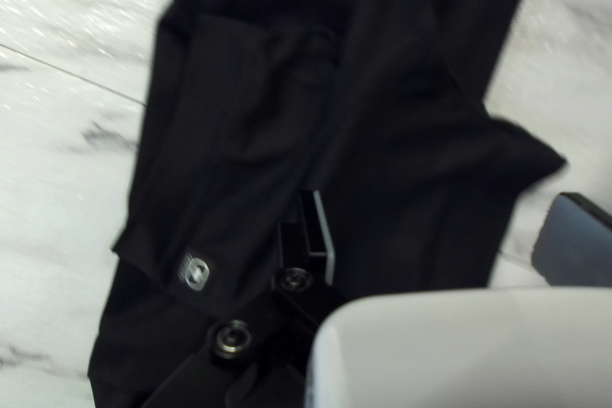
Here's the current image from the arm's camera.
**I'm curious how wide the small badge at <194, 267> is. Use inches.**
0.7 inches

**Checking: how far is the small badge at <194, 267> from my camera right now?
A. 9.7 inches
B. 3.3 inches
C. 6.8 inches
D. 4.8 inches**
A

